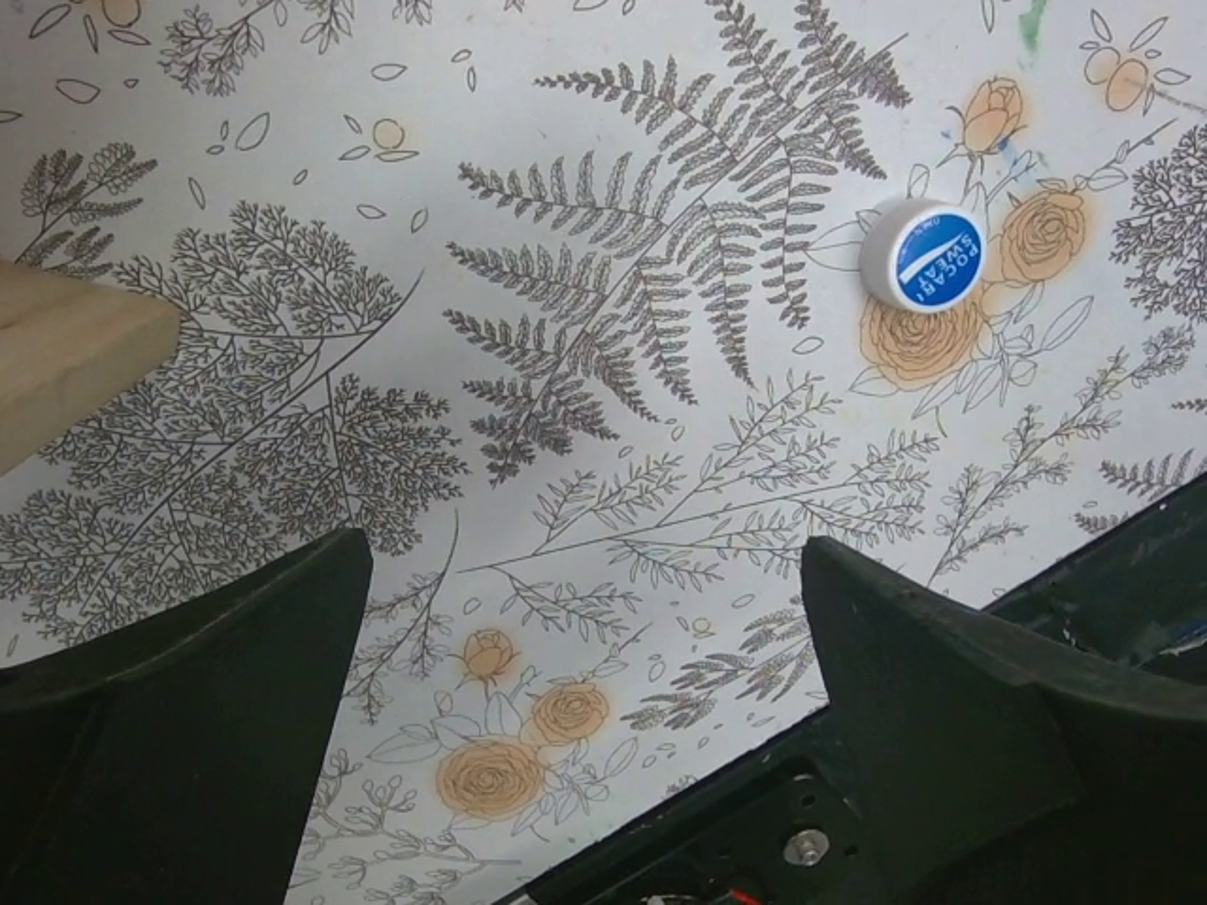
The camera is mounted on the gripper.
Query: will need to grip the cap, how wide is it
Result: 3.2 centimetres
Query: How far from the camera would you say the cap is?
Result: 19.7 centimetres
